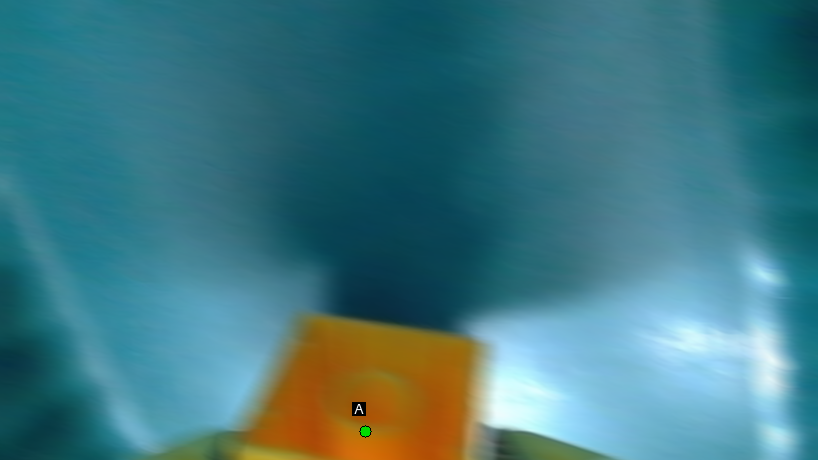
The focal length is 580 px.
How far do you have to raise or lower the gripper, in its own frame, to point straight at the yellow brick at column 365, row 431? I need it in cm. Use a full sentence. Aligning the fingers with the yellow brick at column 365, row 431, as seen in the wrist camera, takes a vertical move of 1.5 centimetres up.
